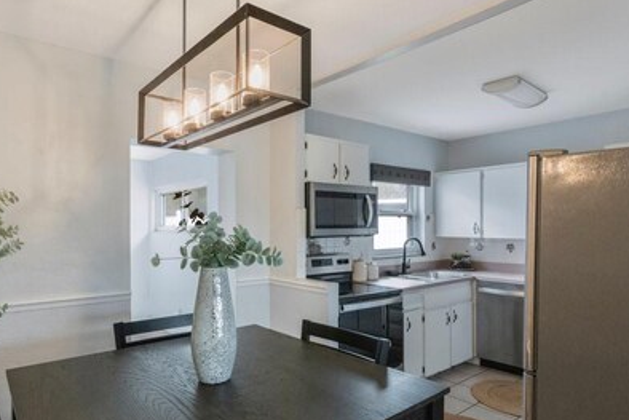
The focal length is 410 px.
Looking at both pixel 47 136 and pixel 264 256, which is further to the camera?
pixel 47 136

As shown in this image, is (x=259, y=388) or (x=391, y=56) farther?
(x=391, y=56)

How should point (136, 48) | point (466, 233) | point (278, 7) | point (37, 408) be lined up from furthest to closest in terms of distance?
point (466, 233) > point (136, 48) > point (278, 7) > point (37, 408)

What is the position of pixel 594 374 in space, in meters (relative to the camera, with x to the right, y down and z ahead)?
(1.17, 0.70, 1.80)

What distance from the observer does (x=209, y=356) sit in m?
1.35

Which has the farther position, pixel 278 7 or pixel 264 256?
pixel 278 7

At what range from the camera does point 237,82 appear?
1243 mm

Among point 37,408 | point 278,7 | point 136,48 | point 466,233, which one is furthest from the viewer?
point 466,233

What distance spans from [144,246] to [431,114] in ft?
11.9

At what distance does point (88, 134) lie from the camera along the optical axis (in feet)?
7.70

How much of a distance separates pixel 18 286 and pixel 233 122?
1564 millimetres

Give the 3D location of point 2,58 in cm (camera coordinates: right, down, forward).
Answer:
(-165, -79, 210)

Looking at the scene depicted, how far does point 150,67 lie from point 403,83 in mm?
1766

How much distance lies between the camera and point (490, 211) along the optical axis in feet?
14.2

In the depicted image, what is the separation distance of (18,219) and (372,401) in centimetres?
202

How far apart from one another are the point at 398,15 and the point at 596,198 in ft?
4.01

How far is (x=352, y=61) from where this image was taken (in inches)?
103

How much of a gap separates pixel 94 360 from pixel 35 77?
160 cm

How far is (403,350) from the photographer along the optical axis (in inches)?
127

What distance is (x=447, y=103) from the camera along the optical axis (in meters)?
3.61

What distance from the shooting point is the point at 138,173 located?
4948mm

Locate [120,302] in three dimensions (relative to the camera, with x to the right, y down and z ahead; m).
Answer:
(-1.19, 0.57, 2.40)

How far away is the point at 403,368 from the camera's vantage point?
10.6 ft
